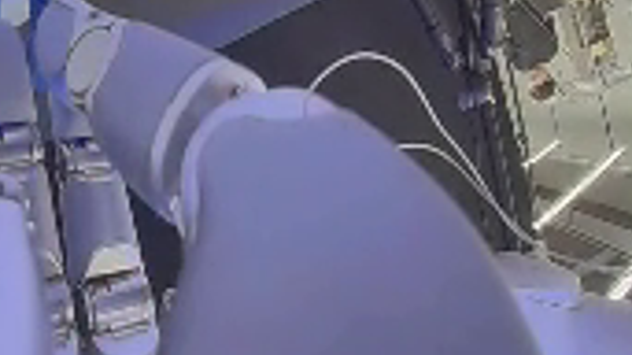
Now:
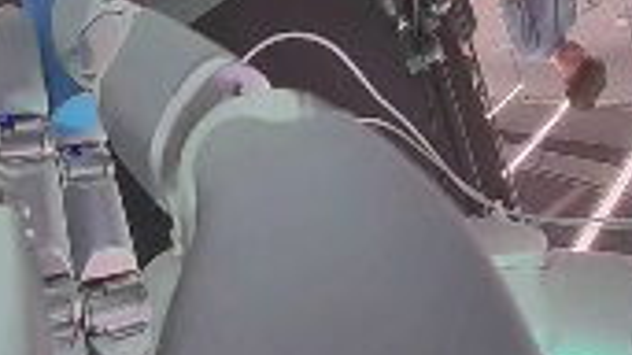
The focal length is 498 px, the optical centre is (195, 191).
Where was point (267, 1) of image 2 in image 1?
[327, 21]
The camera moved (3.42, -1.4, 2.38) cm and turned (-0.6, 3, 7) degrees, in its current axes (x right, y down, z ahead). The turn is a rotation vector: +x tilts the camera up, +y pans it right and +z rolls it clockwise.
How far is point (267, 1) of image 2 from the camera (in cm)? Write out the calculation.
Match in image 1: (327, 21)
Lens distortion: too large to triangulate
Depth by eye ≈ 62.4 cm
